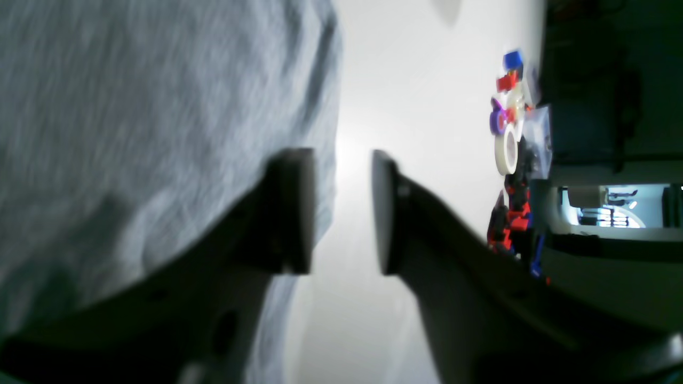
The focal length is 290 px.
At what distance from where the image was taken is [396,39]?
1.125ft

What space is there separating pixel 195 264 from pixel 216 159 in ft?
0.451

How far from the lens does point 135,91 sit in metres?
0.153

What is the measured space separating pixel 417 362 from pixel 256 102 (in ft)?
1.234

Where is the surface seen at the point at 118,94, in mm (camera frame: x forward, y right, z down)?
(147, -114, -50)

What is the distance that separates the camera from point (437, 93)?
1.400 feet

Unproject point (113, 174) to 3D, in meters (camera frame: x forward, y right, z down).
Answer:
(0.147, -0.116, -0.009)

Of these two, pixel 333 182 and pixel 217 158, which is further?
pixel 333 182

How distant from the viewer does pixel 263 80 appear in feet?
0.691

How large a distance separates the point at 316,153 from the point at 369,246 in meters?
0.120

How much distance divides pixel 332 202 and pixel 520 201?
573mm

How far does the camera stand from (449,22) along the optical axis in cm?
45.9

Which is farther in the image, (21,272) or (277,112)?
(277,112)

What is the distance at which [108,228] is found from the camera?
14.7cm

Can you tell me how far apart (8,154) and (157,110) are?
63 millimetres

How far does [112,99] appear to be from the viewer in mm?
146

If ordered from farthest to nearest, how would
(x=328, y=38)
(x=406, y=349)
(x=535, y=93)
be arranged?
(x=535, y=93)
(x=406, y=349)
(x=328, y=38)

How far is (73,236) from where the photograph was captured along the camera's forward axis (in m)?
0.136

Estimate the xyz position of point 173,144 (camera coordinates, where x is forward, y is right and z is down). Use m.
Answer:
(0.168, -0.097, -0.028)

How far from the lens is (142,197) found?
0.157 meters

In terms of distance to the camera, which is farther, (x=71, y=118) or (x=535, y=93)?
(x=535, y=93)

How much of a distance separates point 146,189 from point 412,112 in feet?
1.007

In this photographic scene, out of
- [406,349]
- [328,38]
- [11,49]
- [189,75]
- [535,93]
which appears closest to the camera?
[11,49]
